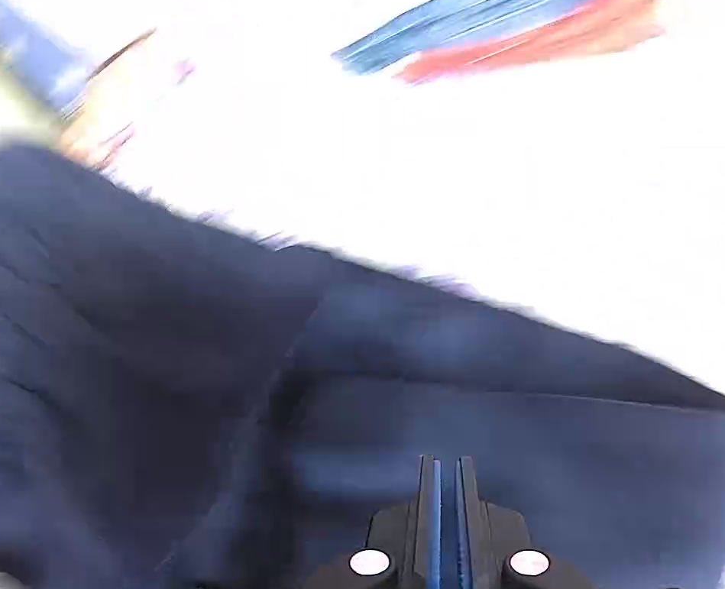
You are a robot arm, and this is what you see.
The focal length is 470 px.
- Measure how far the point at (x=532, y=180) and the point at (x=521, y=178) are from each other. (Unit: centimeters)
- 0.8 cm
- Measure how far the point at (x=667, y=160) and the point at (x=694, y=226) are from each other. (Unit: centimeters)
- 5.2 cm
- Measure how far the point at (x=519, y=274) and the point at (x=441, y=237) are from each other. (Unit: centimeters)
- 6.0 cm
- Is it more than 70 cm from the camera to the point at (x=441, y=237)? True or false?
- false
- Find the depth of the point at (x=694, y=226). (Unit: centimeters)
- 20.5 cm
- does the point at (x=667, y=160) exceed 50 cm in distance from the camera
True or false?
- false
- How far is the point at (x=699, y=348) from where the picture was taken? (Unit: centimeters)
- 17.6 cm
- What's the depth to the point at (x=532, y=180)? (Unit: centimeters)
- 27.7 cm
